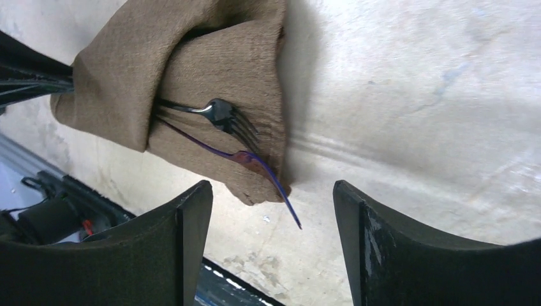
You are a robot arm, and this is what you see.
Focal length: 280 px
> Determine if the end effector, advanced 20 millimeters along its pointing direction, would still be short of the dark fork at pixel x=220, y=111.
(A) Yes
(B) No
A
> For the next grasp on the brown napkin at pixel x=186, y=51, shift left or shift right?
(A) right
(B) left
B
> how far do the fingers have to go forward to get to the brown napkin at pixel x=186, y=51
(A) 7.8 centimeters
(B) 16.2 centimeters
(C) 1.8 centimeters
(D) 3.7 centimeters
A
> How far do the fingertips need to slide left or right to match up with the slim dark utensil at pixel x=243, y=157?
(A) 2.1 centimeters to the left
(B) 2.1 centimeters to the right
A
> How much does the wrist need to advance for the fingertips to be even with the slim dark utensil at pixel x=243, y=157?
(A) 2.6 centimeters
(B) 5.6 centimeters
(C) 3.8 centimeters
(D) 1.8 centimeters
C
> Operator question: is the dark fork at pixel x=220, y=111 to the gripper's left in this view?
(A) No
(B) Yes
B
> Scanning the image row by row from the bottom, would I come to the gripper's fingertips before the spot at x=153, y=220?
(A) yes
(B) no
B
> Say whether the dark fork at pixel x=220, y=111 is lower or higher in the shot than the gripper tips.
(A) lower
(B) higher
B
